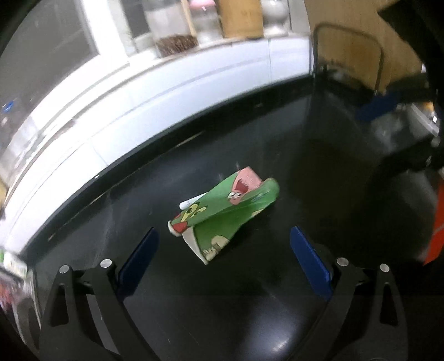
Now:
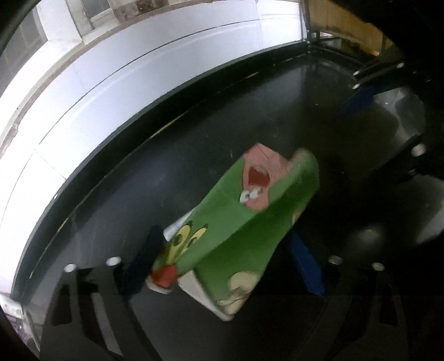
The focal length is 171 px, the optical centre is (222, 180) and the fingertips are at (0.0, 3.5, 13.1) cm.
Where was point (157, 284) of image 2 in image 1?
[173, 228]
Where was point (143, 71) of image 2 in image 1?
[177, 98]
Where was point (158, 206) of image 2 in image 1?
[178, 192]
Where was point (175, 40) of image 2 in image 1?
[201, 75]
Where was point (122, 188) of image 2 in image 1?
[152, 178]
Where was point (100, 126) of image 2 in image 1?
[141, 133]
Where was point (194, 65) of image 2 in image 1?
[214, 95]
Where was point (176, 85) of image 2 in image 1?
[200, 109]
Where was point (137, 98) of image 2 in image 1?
[171, 117]
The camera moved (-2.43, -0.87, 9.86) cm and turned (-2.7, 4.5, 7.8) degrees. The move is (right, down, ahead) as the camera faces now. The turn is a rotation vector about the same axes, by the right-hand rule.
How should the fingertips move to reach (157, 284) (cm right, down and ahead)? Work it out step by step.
Same point in image 1: (173, 228)
Lens distortion: too large to triangulate
Depth by eye ≈ 8.4 cm
Right of the camera ≈ -4.0 cm
Down from the camera ≈ 6.3 cm
Offset = (right, down, depth) - fingertips = (-4.0, 6.3, 8.4) - (0.0, 3.5, 13.1) = (-4.0, 2.8, -4.7) cm
Between the fingers? no
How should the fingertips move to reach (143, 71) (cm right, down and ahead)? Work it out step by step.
Same point in image 1: (177, 98)
Lens distortion: too large to triangulate
Depth by eye ≈ 18.3 cm
Right of the camera ≈ -11.0 cm
Down from the camera ≈ -15.1 cm
Offset = (right, down, depth) - fingertips = (-11.0, -15.1, 18.3) - (0.0, 3.5, 13.1) = (-11.0, -18.6, 5.2) cm
Between the fingers? no
